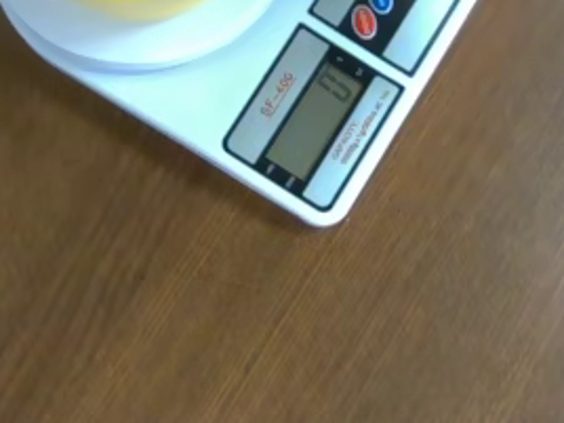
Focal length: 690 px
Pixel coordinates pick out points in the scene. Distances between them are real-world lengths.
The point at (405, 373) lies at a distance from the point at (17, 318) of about 174 millimetres.
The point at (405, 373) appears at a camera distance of 300 millimetres.
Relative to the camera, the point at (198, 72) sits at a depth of 300 millimetres.
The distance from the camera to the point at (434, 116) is 319 millimetres.
